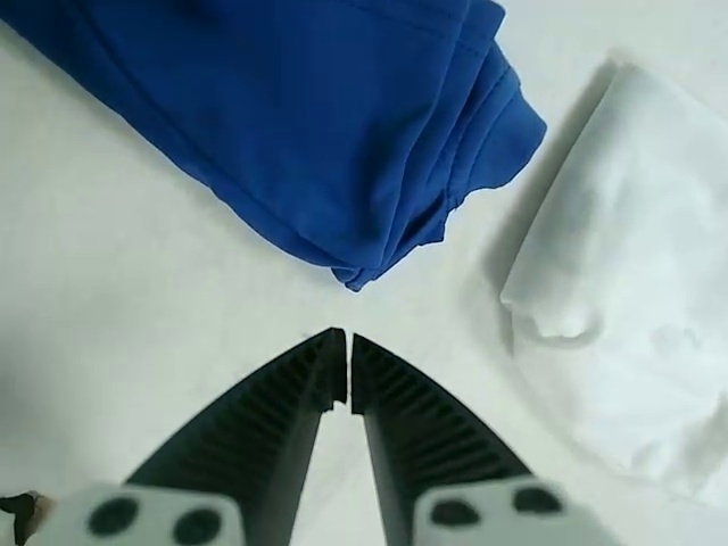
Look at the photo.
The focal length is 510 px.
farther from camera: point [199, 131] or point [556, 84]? point [556, 84]
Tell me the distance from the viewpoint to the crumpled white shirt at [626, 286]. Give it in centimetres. about 20.0 centimetres
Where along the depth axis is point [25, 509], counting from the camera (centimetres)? about 20.1 centimetres
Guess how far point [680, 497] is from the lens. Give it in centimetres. about 25.9 centimetres
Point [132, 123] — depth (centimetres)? about 17.5 centimetres
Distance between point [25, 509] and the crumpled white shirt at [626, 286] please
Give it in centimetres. about 25.1 centimetres
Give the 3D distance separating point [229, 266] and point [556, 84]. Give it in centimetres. about 14.7 centimetres
